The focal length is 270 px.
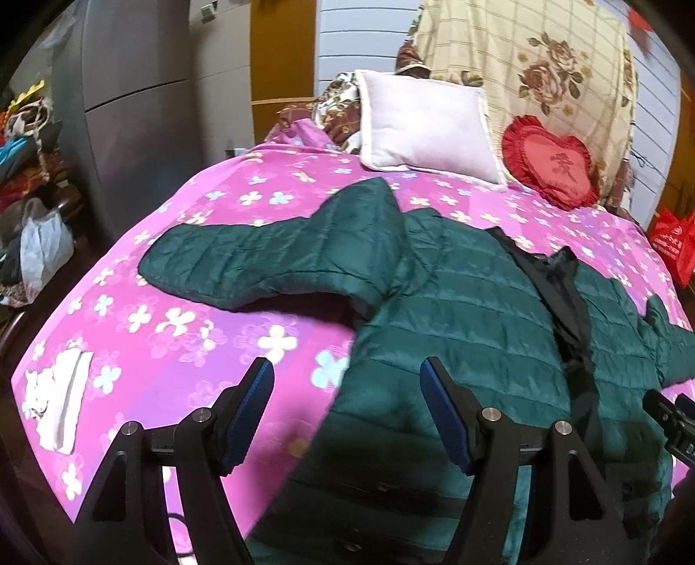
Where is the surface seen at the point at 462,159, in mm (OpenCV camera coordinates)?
(293, -337, 578)

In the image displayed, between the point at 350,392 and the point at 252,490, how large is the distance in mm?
106

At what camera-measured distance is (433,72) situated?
1.941ft

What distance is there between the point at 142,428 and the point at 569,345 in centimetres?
32.6

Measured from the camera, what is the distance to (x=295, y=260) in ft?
0.690

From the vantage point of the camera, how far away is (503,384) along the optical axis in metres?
0.177

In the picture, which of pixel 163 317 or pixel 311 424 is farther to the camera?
pixel 163 317

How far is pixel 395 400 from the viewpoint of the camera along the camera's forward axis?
0.164 m

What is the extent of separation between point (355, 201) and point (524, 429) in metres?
0.231

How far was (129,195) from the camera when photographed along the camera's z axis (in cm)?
74.4

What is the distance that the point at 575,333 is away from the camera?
0.208 m

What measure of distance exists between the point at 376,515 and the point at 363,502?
1.2cm

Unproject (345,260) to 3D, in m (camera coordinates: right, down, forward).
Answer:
(-0.002, -0.024, 0.199)

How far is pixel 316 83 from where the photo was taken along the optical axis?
0.863 metres

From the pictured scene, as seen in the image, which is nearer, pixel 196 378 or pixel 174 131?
pixel 196 378

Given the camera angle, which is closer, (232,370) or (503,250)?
(232,370)

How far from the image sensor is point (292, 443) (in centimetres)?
17.2

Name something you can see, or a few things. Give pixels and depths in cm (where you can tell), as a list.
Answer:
- white cloth (57,404)
- jacket (478,326): 22.3 cm
- grey cabinet (130,109)
